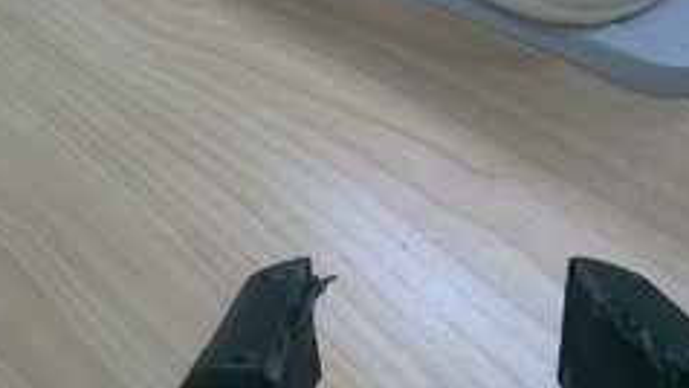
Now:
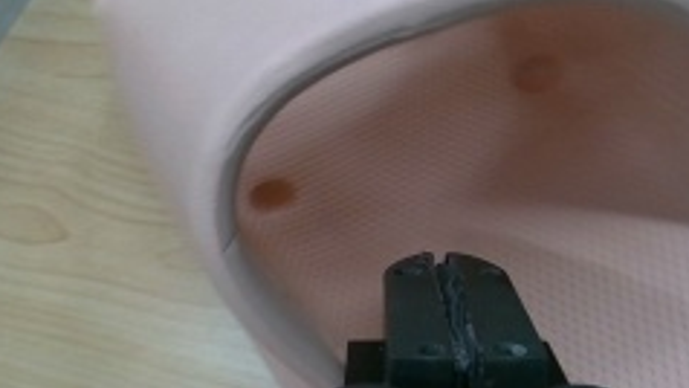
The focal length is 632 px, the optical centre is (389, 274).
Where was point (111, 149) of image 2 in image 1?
out of view
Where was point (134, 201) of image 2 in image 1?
out of view
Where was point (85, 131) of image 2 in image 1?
out of view
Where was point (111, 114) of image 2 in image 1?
out of view
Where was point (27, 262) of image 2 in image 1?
out of view
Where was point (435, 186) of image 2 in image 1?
out of view
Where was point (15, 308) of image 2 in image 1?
out of view
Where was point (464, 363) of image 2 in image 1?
on the gripper
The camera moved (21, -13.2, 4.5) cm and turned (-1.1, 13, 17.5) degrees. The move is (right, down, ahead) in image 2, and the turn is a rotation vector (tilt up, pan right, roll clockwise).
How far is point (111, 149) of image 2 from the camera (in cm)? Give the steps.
In image 1: out of view, so can't triangulate
Estimated depth ≈ 17.9 cm
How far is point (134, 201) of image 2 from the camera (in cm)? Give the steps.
In image 1: out of view, so can't triangulate
Estimated depth ≈ 17.0 cm
